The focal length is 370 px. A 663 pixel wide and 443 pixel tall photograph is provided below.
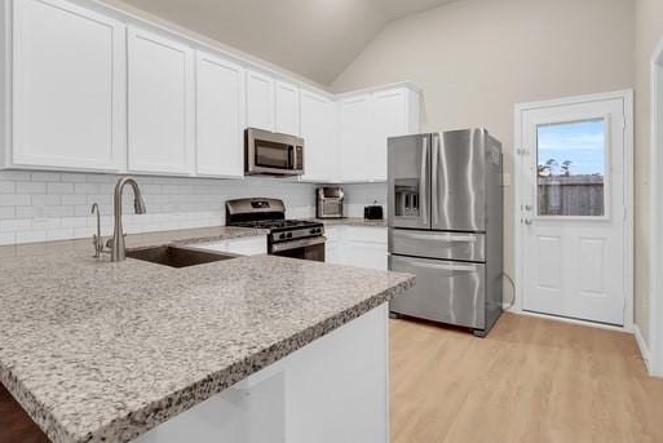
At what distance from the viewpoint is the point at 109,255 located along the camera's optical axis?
161 centimetres

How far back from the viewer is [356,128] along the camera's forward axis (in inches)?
166

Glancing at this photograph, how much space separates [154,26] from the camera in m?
2.54

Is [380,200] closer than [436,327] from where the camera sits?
No

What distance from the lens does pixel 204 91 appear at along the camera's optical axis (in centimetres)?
292

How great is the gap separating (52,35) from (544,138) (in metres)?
3.87

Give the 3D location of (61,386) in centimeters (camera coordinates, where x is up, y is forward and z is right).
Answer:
(-21, 49, -35)

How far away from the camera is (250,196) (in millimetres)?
3707

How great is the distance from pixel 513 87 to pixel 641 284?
6.73 feet

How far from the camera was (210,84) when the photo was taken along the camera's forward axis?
295cm

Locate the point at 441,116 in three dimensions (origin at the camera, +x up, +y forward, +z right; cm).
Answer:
(115, 403, 121)

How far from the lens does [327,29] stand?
399 centimetres

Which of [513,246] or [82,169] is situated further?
[513,246]

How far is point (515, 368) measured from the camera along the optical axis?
8.31ft

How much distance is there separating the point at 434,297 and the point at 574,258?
4.43ft

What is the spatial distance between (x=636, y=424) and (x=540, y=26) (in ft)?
10.8

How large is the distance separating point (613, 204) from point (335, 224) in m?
2.50

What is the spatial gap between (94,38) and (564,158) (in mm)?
3834

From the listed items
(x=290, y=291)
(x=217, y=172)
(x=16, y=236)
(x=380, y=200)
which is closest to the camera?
(x=290, y=291)

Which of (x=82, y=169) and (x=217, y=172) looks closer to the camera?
(x=82, y=169)

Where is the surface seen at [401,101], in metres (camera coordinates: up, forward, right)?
(1.28, 3.89, 0.74)

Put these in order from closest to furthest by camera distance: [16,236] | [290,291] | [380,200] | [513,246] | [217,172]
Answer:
[290,291], [16,236], [217,172], [513,246], [380,200]

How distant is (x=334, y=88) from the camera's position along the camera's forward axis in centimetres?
482
